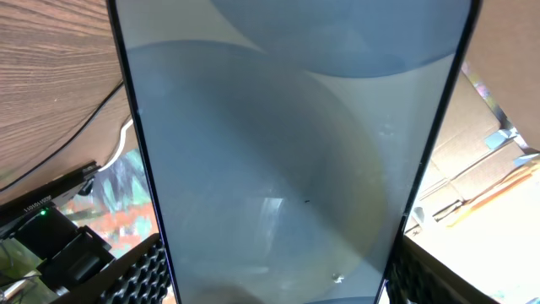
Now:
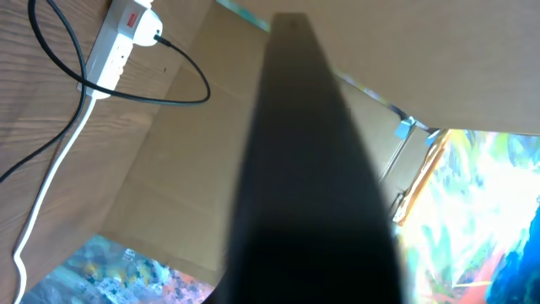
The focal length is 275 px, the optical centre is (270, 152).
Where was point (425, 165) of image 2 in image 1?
[501, 184]
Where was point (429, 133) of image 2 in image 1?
[523, 153]
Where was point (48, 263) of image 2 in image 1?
[135, 142]
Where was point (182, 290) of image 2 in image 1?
hidden
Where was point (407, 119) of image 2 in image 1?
[508, 130]
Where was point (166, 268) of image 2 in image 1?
hidden
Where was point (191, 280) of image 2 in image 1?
hidden
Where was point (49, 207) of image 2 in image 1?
hidden
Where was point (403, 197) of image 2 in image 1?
[461, 205]
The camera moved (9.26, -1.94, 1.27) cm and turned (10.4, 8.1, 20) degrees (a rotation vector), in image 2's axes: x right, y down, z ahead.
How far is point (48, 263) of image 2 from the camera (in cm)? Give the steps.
Match in image 1: (135, 142)
Lens distortion: small
Corrected for the turn = (135, 142) rotated by (-10.4, -8.1, -20) degrees = (94, 252)
Parallax in x = 94 − 48 = 46 px
Pixels from centre = 94 − 270 = -176 px
Depth = (focal length × move right − pixels from centre × move ahead) / parallax = (275 × 9.26 − (-176) × 1.27) / 46 = (2546.5 − (-223.52)) / 46 = 2770.02 / 46 = 60.2 cm
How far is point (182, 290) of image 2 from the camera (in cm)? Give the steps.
Match in image 1: hidden, so can't triangulate
Depth ≈ 91.7 cm
